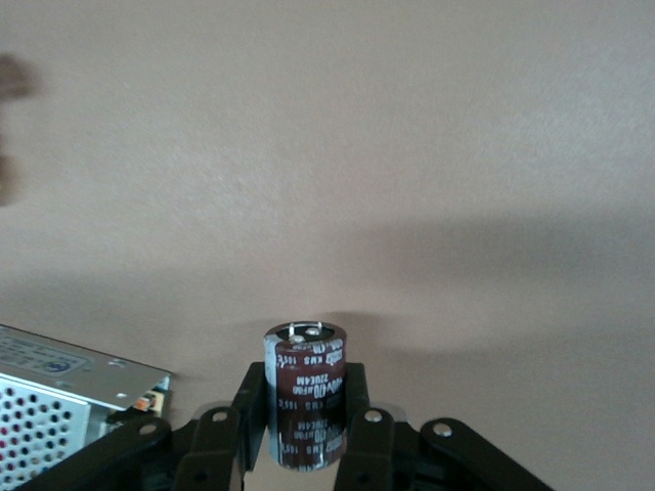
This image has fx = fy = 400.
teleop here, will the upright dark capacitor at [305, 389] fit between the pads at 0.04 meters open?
yes
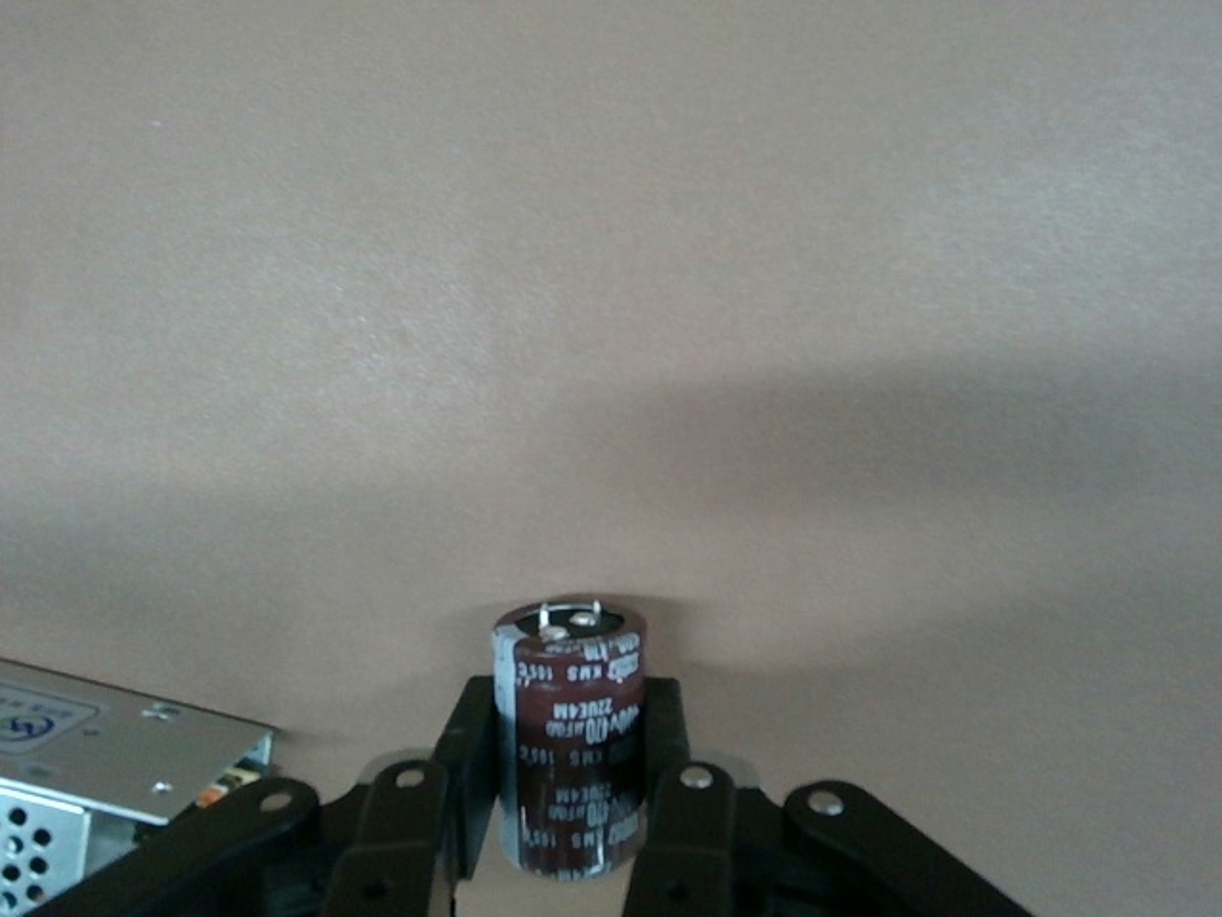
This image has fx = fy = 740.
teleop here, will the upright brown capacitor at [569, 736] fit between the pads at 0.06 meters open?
yes
